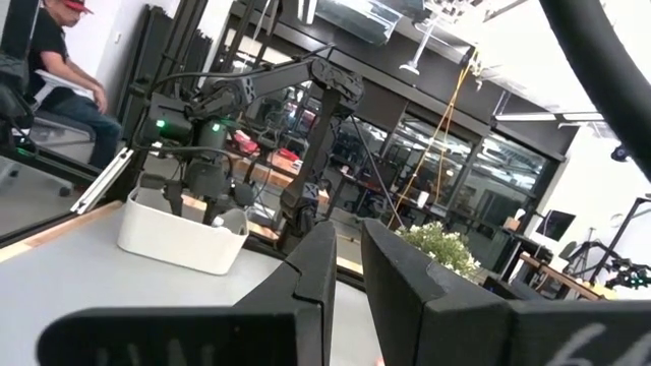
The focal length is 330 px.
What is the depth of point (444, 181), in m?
4.566
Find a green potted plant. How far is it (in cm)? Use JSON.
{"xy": [441, 244], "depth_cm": 58.6}
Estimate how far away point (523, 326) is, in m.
0.035
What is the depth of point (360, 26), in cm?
392.9
